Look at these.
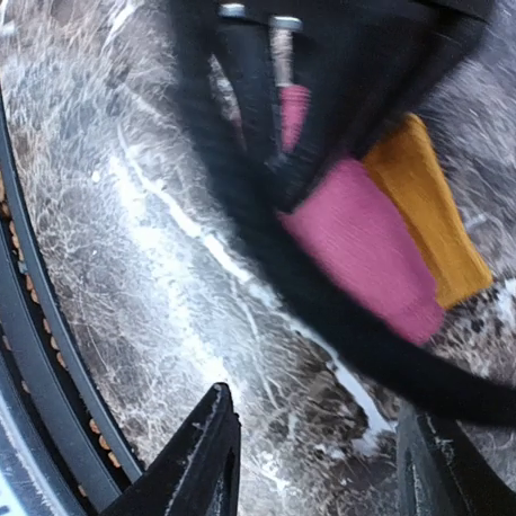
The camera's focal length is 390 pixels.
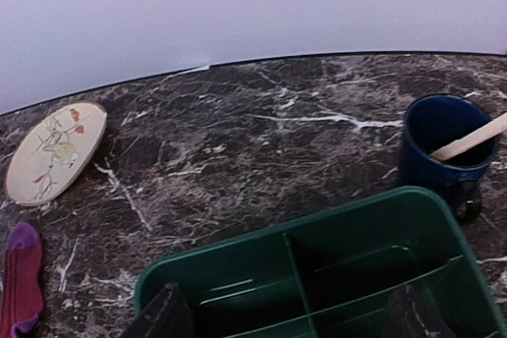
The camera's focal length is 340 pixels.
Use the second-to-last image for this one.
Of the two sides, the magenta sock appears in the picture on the right.
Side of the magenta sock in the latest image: left.
